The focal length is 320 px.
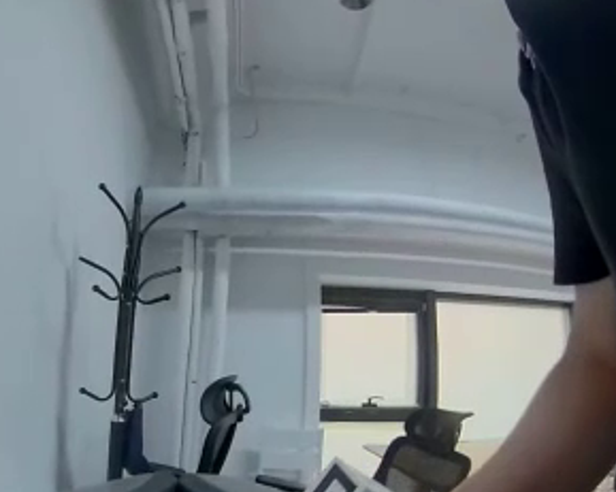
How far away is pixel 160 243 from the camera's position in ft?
6.191

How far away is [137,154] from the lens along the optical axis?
169.0 cm

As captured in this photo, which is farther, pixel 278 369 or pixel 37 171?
pixel 278 369

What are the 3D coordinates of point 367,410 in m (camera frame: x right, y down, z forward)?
(0.496, 1.147, 2.244)

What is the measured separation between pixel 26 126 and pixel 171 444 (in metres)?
1.660

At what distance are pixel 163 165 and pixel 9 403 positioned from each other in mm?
1823

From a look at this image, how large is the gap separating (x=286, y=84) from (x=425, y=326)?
2.095m

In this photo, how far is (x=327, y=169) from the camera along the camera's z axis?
2263 millimetres

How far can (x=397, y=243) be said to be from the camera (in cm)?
235.4

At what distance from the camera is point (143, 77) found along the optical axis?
1.808 m

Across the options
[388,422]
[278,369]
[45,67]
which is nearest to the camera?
[45,67]

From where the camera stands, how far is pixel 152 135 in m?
2.020

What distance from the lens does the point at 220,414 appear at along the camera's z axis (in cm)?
101.8

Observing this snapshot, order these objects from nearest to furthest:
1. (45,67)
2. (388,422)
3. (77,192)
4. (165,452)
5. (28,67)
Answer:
(28,67) < (45,67) < (77,192) < (165,452) < (388,422)

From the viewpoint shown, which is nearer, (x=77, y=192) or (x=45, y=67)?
(x=45, y=67)

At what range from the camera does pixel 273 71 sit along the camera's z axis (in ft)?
8.027

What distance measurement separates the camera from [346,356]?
92.52 inches

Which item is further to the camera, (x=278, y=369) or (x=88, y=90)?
(x=278, y=369)

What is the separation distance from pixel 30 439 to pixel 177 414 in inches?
39.64

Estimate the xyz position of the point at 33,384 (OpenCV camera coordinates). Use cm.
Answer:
(-75.7, 38.1, 61.6)

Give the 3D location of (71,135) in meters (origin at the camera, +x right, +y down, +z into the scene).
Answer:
(-0.784, -0.444, 0.925)

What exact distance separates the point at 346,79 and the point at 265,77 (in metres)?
0.619

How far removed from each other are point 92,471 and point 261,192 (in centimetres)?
158.7
